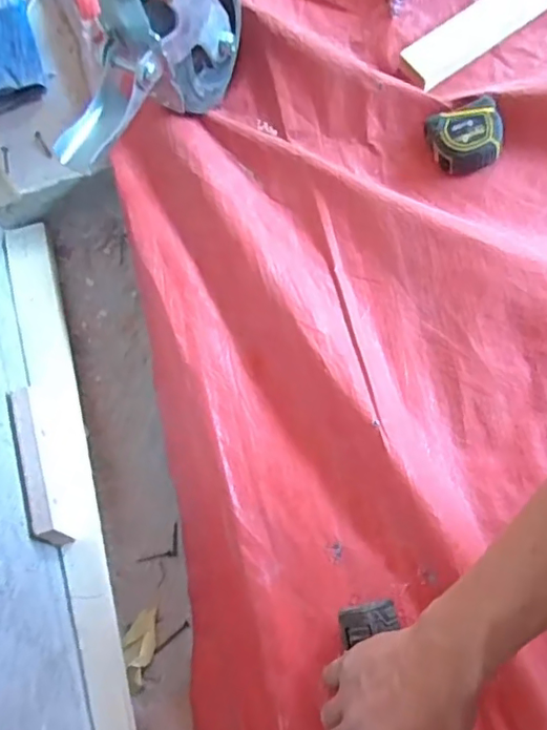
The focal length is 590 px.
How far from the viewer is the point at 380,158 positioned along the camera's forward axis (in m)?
0.672

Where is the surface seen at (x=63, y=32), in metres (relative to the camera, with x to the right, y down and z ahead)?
(-0.242, -0.385, 0.777)

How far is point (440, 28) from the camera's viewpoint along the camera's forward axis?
0.701 m

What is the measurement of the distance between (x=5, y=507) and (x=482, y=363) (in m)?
0.449

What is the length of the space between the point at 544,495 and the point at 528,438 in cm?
20.3

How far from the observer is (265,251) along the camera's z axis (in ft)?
2.008

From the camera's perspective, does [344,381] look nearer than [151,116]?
Yes

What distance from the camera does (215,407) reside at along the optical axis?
574 millimetres

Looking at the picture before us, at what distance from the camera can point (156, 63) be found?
0.582 meters

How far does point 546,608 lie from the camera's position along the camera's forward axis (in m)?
0.334

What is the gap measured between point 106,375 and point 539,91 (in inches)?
21.67

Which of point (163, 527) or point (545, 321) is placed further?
point (163, 527)

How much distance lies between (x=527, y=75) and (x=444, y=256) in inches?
10.68

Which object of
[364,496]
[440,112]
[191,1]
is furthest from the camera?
[440,112]

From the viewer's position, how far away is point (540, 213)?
24.57 inches

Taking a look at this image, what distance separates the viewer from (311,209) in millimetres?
636

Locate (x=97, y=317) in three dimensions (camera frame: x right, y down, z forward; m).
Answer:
(-0.198, -0.049, 0.705)

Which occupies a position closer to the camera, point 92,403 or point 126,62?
point 126,62

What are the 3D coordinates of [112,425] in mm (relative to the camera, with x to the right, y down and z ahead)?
(-173, 70, 657)

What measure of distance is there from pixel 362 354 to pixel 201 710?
1.249 feet

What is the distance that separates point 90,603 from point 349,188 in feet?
1.567

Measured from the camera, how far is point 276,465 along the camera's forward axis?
0.553 meters

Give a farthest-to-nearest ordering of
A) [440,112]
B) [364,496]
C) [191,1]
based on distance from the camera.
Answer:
[440,112]
[191,1]
[364,496]
